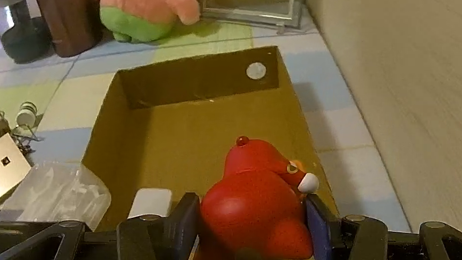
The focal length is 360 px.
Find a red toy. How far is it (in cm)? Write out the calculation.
Pixel: (253, 220)
Edge pixels: (200, 204), (304, 220)
Span in the image = sqrt((304 - 200)^2 + (220 - 204)^2) = 105 px
Actual span ≈ 3.7 cm
Depth = focal length * actual span / span in the image = 360 * 3.7 / 105 = 12.7 cm
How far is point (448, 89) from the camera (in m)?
0.225
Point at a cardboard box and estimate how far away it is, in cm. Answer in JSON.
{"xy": [169, 121], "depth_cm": 45.5}
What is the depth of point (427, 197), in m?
0.269
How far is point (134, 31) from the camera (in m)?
0.625
